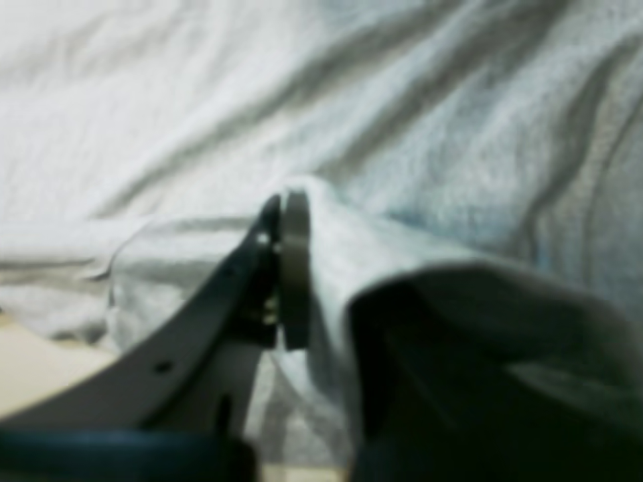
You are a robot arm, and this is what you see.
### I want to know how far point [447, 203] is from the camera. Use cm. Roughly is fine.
Somewhere near 16 centimeters.

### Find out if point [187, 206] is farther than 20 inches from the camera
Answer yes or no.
No.

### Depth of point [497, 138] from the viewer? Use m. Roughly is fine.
It's about 0.16 meters away.

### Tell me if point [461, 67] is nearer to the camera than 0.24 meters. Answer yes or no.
Yes.

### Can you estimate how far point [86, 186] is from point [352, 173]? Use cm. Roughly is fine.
Just about 20 centimeters.

